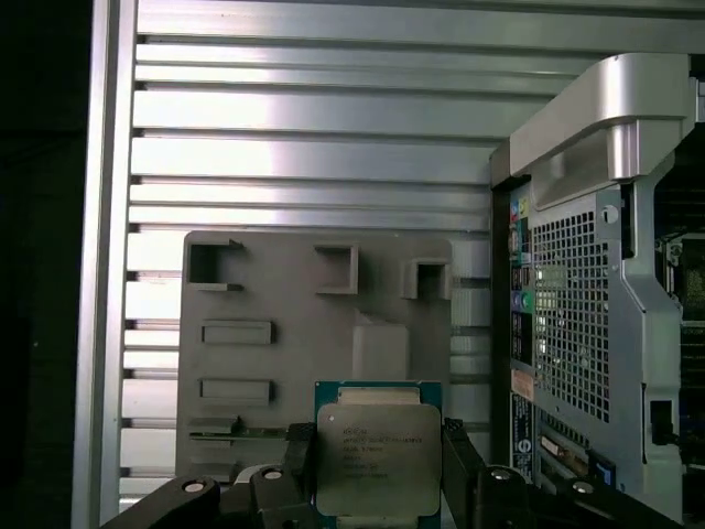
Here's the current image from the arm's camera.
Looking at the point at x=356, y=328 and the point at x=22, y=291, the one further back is the point at x=22, y=291.
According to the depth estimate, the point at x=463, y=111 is 36.8 centimeters from the camera.
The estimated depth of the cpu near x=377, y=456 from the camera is 14.8 centimeters.
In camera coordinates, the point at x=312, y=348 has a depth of 35.2 centimeters.
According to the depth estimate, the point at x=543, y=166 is 30.2 centimeters from the camera.
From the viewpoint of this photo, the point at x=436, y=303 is 35.7 centimeters away.
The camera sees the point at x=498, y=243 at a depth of 34.7 centimeters.
